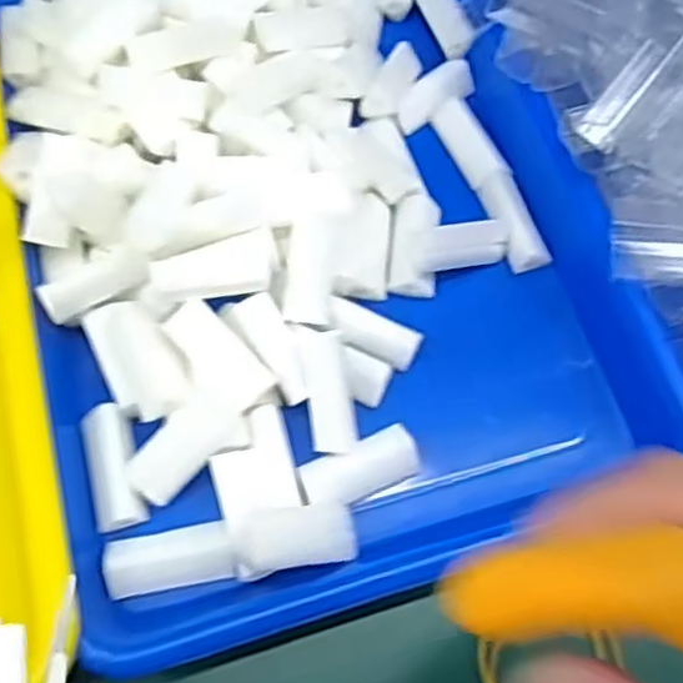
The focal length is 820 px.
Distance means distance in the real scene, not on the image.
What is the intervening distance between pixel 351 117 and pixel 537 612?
0.280m

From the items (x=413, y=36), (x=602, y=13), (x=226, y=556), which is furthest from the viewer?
(x=413, y=36)

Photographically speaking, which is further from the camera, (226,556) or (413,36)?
(413,36)

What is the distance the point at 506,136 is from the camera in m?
0.395

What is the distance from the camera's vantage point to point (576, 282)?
0.363 metres

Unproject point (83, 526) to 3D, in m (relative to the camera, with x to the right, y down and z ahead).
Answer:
(-0.094, 0.067, 0.305)

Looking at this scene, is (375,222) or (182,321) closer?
(182,321)

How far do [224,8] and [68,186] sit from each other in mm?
124

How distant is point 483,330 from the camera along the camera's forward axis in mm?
361

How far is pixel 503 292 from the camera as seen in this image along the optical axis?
0.368m

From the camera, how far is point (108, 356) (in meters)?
0.329

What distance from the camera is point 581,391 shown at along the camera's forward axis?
349 millimetres

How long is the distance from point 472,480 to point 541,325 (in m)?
0.078

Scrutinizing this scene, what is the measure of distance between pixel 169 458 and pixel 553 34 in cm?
25.2

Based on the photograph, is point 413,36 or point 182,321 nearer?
point 182,321

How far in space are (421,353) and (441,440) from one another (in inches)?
1.46

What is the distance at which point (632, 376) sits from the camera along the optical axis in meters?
0.341

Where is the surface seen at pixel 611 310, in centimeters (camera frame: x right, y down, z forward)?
(11.3, -1.3, 34.7)

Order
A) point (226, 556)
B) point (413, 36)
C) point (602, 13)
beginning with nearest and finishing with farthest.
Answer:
1. point (226, 556)
2. point (602, 13)
3. point (413, 36)

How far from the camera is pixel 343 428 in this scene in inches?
12.86

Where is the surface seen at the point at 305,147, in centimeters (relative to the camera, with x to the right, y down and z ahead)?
(-1.7, -8.9, 37.3)

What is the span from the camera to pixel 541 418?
34.6cm
